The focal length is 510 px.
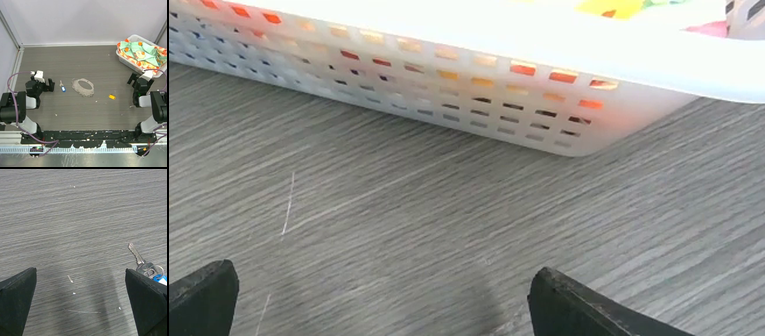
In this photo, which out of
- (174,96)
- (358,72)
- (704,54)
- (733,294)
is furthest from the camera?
(174,96)

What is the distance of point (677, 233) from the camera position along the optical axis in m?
0.206

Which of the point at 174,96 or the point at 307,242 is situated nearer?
the point at 307,242

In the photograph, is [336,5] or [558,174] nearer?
[336,5]

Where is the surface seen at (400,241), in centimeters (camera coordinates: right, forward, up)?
(-2.6, 19.6, -2.9)

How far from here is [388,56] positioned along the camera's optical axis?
155 mm

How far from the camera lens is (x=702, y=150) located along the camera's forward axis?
225mm

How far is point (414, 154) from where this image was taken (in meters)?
0.214

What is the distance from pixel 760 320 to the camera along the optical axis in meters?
0.193

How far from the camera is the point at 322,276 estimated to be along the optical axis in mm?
186

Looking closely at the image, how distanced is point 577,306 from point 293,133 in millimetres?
150

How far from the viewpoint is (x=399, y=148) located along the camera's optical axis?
21.5cm

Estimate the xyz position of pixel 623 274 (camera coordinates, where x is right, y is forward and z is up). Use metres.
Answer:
(0.058, 0.197, -0.041)

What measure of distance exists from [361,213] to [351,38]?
77 mm

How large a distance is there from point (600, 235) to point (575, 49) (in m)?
0.108

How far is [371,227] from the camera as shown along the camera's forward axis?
197 millimetres

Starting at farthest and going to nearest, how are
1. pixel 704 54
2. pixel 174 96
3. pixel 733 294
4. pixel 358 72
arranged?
pixel 174 96
pixel 733 294
pixel 358 72
pixel 704 54

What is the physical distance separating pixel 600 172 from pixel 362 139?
10.0 centimetres

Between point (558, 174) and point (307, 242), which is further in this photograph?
point (558, 174)

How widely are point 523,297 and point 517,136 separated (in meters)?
0.061

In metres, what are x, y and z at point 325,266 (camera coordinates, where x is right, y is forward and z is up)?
(-0.055, 0.188, -0.038)

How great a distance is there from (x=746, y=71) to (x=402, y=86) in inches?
4.12

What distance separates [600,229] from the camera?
0.671ft
